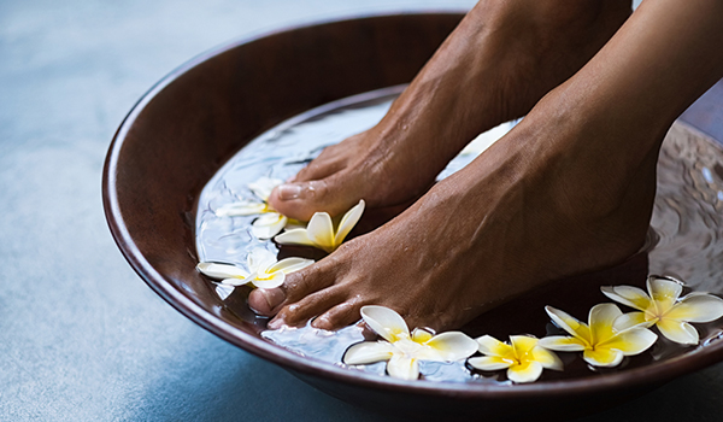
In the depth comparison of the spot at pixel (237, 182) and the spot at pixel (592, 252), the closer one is the spot at pixel (592, 252).
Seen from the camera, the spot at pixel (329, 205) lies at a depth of 28 inches.
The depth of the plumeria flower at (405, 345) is 23 inches.
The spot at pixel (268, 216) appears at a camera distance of 28 inches.
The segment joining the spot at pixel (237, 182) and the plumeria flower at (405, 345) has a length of 9 inches.
